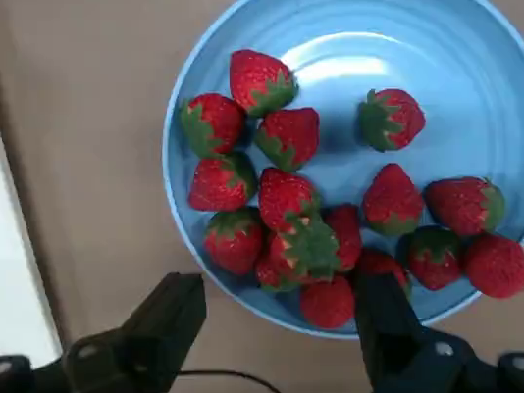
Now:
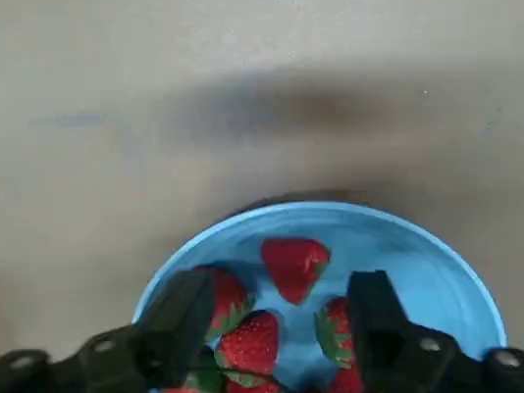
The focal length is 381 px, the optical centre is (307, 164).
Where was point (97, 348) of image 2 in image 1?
on the gripper
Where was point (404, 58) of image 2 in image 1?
out of view
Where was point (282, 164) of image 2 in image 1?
out of view
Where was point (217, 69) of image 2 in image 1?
out of view
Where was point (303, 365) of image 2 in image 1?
[338, 179]
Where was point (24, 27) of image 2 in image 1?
out of view
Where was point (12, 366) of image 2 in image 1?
on the gripper
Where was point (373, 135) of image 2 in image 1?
out of view
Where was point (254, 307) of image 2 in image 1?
[294, 106]
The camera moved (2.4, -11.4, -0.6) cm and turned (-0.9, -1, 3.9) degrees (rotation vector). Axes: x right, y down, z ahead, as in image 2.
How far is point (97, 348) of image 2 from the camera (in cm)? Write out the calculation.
In image 1: it moves with the camera, so can't triangulate
Depth: about 9.2 cm
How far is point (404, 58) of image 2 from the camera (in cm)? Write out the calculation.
In image 1: out of view, so can't triangulate
Depth: about 18.2 cm
